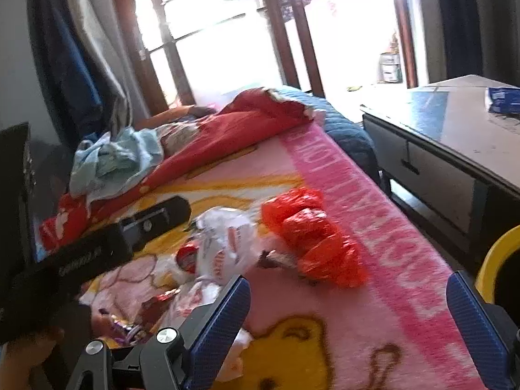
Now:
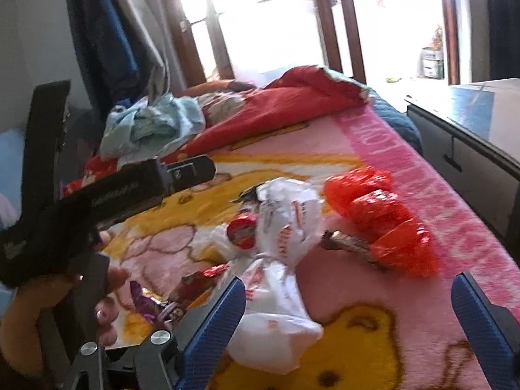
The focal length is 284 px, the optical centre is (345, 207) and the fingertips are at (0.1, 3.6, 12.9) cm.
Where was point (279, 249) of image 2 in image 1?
[215, 271]
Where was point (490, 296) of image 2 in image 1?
[419, 300]
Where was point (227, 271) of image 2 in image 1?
[178, 295]
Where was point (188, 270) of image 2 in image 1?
[150, 296]
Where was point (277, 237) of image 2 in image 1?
[213, 261]
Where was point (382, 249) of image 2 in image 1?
[308, 264]
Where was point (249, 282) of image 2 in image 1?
[189, 303]
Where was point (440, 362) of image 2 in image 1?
[367, 366]
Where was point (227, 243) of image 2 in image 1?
[179, 270]
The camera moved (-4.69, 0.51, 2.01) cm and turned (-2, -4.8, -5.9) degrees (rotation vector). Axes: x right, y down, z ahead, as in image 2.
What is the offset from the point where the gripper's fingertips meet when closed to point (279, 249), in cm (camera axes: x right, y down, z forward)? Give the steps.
In image 1: (215, 271)
Lens distortion: too large to triangulate
Depth by eye: about 20.9 cm
Right of the camera: about -5.0 cm
Down from the camera: about 3.2 cm
Offset = (right, down, depth) - fingertips = (-5.0, 3.2, 20.9) - (0.1, 3.6, 12.9) = (-5.1, -0.4, 8.0) cm
Is that point where the fingertips would close? no
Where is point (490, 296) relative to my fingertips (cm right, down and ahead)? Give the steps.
In image 1: (419, 300)
Lens distortion: too large to triangulate
Depth by eye: about 20.3 cm
Right of the camera: about 12.0 cm
Down from the camera: about 7.3 cm
Offset = (right, down, depth) - fingertips = (12.0, 7.3, 20.3) - (0.1, 3.6, 12.9) = (11.9, 3.7, 7.4) cm
Is that point where the fingertips would close? no
